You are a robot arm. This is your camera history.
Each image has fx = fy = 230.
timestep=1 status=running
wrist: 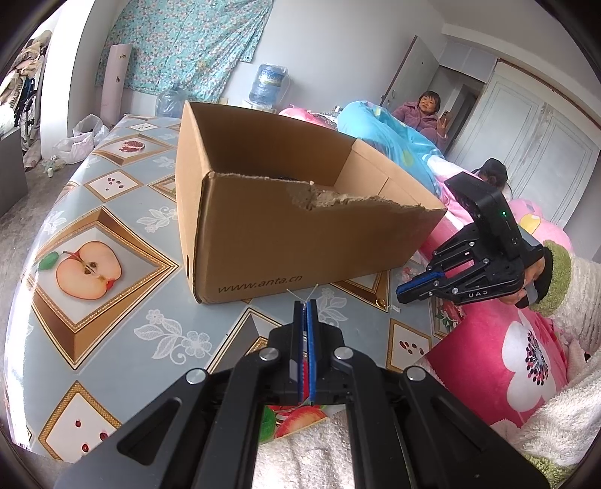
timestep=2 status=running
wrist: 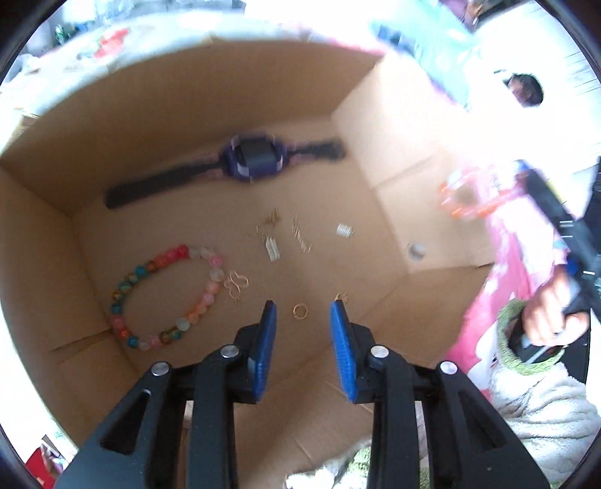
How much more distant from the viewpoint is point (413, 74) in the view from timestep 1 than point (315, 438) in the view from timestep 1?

177.2 cm.

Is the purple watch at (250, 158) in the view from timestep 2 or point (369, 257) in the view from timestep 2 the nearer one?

The purple watch at (250, 158) in the view from timestep 2.

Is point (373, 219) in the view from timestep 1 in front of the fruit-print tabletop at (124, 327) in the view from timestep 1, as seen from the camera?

Nope.

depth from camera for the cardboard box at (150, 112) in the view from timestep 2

10.0 cm.

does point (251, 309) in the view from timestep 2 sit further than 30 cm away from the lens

Nope.

